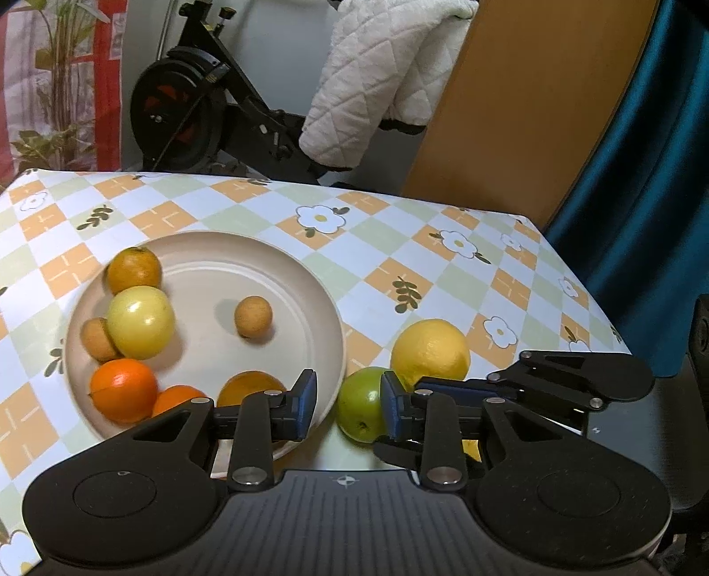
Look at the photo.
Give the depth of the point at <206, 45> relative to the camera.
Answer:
Approximately 75.5 cm.
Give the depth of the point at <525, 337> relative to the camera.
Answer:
I'd estimate 32.0 cm.
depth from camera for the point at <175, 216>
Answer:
It's about 30.4 cm away.
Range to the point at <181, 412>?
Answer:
8.8 cm, roughly.
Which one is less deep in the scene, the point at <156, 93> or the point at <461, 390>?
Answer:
The point at <461, 390> is nearer the lens.
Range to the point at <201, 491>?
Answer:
Depth: 5.1 cm.
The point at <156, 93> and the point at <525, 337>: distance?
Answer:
Around 129.2 cm, point to point.
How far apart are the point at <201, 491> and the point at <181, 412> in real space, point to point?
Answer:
It comes to 4.3 cm.
